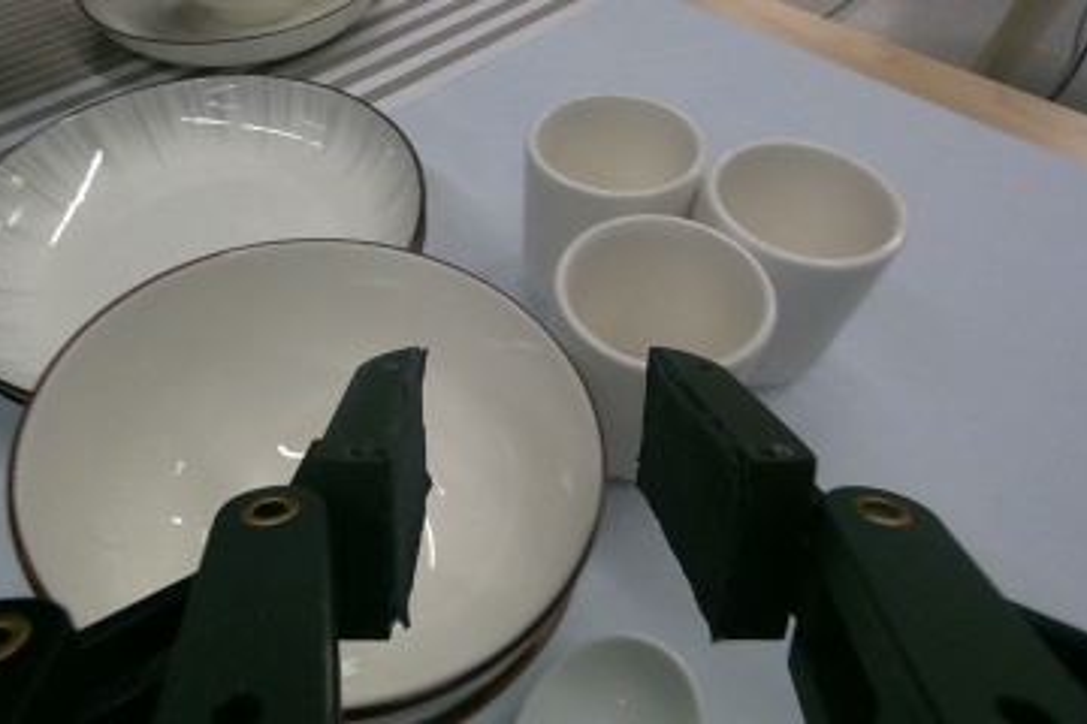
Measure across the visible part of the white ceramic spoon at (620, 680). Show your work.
Physical size ≈ 3.9 cm
Edges: (541, 680), (692, 680)
Size in pixels = 692 − 541 = 151 px
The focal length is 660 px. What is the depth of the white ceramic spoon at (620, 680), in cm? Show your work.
Distance = focal length × physical size ÷ size in pixels = 660 × 3.9 ÷ 151 = 17.0 cm
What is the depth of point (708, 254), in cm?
20.3
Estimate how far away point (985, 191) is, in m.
0.316
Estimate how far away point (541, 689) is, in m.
0.175
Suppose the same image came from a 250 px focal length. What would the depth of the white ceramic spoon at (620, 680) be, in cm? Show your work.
Distance = focal length × physical size ÷ size in pixels = 250 × 3.9 ÷ 151 = 6.5 cm
